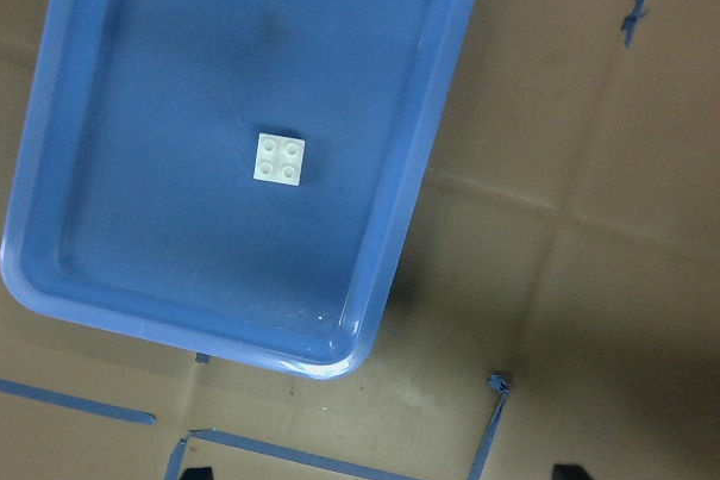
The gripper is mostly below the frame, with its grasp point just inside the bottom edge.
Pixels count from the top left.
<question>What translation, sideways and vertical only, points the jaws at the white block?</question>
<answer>Left by 57 mm and up by 116 mm.</answer>
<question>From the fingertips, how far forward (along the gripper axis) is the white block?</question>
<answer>239 mm.</answer>
